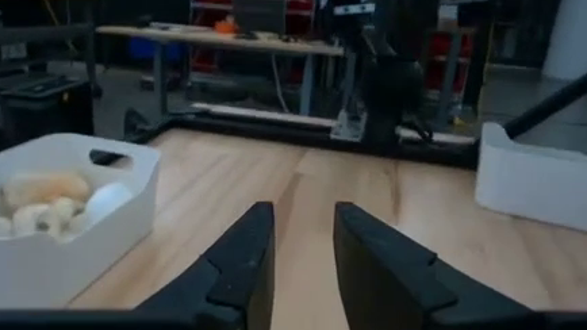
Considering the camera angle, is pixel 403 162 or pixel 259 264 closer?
pixel 259 264

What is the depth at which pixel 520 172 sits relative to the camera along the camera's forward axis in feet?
1.739

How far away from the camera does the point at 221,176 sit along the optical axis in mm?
594

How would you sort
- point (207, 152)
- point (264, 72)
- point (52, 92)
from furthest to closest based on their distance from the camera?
point (264, 72)
point (52, 92)
point (207, 152)

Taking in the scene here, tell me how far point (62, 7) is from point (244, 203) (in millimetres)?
3817

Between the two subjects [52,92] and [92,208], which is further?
[52,92]

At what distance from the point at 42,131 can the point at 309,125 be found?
1882mm

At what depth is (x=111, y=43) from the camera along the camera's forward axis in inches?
180.40

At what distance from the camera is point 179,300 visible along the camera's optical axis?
60 mm

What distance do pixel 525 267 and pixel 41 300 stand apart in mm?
435

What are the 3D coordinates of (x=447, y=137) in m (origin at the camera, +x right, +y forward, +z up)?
(0.275, 0.803, 0.051)

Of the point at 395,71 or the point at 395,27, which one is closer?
the point at 395,27

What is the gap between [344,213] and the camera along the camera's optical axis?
101 mm

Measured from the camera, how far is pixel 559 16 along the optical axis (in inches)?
179.11

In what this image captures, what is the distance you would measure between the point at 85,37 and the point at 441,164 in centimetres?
373.2

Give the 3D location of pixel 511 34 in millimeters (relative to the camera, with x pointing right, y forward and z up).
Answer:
(2320, 4722, 1393)

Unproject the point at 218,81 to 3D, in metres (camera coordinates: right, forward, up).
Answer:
(-0.650, 3.731, 0.718)

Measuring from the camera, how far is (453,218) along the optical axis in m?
0.534

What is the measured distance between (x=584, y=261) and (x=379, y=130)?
1.079 feet

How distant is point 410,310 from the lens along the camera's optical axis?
0.065m

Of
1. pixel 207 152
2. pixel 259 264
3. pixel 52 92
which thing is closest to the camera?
pixel 259 264

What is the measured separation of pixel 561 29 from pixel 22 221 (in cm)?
536.1

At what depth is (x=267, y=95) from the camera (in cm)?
364.7
